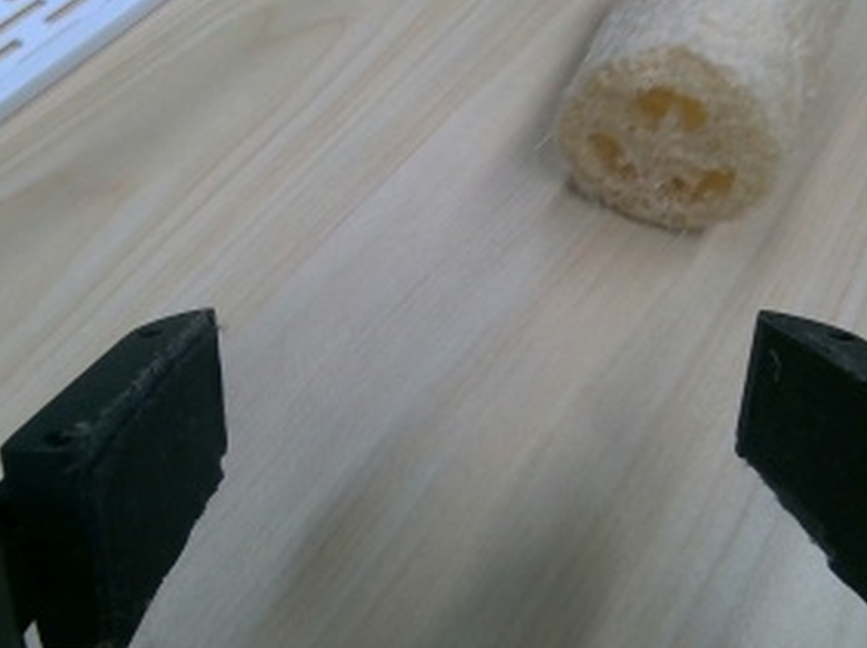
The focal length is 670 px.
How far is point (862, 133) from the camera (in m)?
0.17
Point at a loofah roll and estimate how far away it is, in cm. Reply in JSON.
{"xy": [699, 75], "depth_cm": 12.2}
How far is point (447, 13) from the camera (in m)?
0.20
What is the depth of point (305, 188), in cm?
16.6
